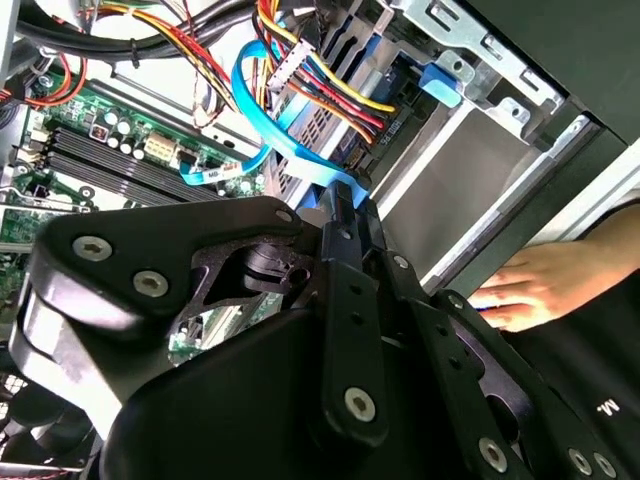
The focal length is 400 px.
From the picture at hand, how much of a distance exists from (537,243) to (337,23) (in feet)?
1.11

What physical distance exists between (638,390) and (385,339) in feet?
1.90

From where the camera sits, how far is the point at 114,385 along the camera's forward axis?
6.3cm

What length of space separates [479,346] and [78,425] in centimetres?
33.5

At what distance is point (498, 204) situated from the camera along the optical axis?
183 mm

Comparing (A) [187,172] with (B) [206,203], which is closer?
(B) [206,203]

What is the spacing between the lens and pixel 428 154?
0.18 metres

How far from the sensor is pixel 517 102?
16.2cm

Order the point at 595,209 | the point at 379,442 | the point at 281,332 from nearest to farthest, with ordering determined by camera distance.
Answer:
1. the point at 379,442
2. the point at 281,332
3. the point at 595,209

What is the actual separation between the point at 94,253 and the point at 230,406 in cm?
3.6

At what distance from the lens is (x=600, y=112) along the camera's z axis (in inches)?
6.07

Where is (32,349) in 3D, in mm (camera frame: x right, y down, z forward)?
(-55, 21, 75)

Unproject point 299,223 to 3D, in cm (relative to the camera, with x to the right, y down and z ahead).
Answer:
(-0.6, -0.4, 11.5)

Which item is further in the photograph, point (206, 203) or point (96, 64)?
point (96, 64)

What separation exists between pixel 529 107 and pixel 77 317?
175mm

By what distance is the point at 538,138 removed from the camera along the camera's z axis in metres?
0.16

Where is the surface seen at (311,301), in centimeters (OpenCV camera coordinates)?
(-0.2, 1.6, 9.7)

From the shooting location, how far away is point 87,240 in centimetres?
7.2

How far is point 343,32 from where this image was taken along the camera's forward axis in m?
0.22

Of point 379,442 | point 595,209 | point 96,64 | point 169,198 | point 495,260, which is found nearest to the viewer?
point 379,442

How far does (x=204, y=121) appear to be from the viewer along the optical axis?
11.41 inches

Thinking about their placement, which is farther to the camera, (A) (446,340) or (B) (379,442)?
(A) (446,340)

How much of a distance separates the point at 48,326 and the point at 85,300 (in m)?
0.01
